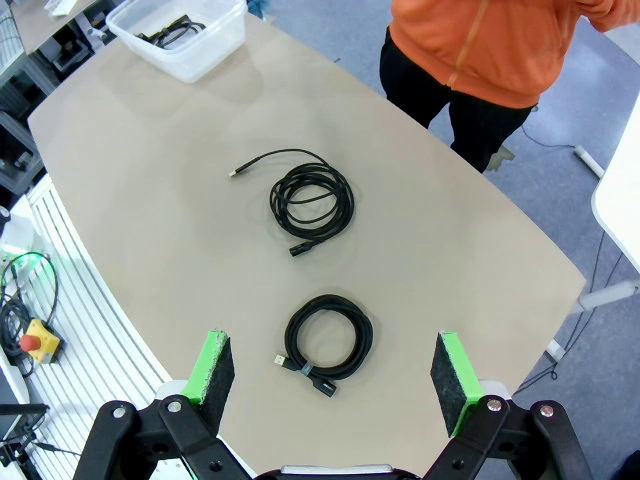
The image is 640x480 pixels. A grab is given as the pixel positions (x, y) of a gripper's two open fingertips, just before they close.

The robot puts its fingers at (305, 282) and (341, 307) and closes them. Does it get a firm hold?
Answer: No

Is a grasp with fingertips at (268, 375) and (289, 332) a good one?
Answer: No

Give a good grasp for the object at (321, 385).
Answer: [[341, 349], [369, 365]]

